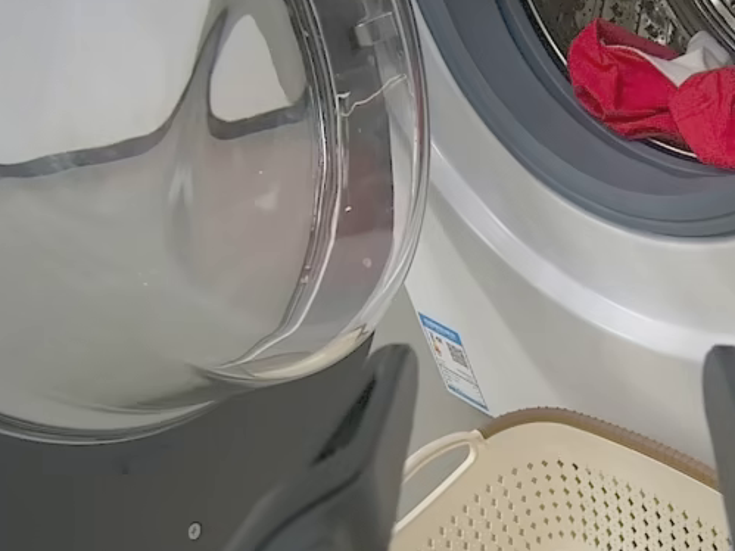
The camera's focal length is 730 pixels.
<question>How far into the scene is the spot at (473, 44), counting from the camera?
[1] 25.1 centimeters [2] 13.5 centimeters [3] 46.5 centimeters</question>
<answer>3</answer>
<question>The spot at (6, 321) is less than 20 centimeters from camera, true?
[1] No [2] Yes</question>
<answer>1</answer>
<question>Along the viewing direction, how far away is the spot at (457, 500)?
[1] 78.1 centimeters [2] 54.2 centimeters</question>
<answer>2</answer>
<question>Is the spot at (516, 295) farther from the camera than the spot at (336, 271), or is it the other way around?
[1] the spot at (336, 271) [2] the spot at (516, 295)</question>
<answer>2</answer>
<question>How far is the spot at (370, 39) from where the picture was taken?
[1] 33.4 centimeters [2] 64.1 centimeters</question>
<answer>1</answer>
